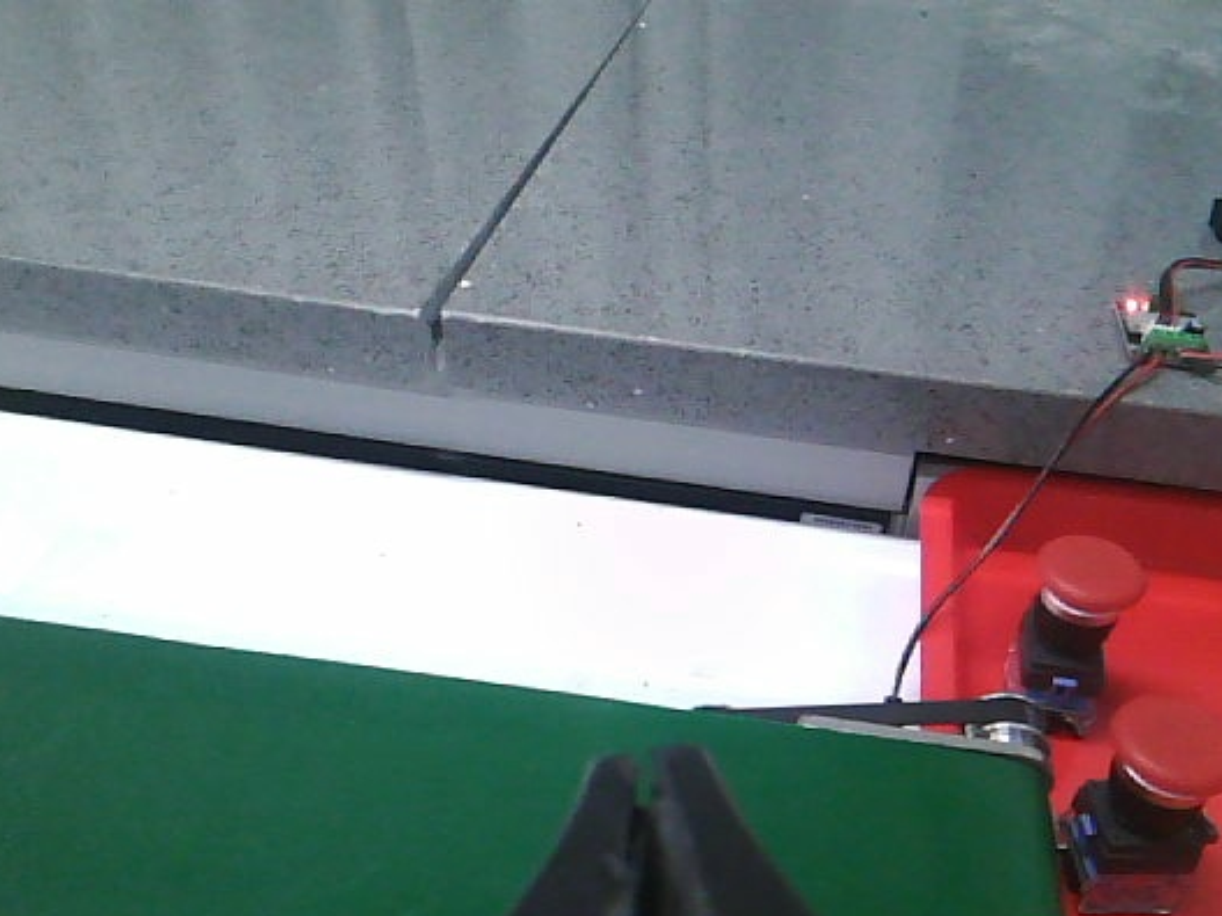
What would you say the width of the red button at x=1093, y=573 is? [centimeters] 4cm
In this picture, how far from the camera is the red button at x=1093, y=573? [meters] 0.41m
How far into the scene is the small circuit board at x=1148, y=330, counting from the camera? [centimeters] 48cm
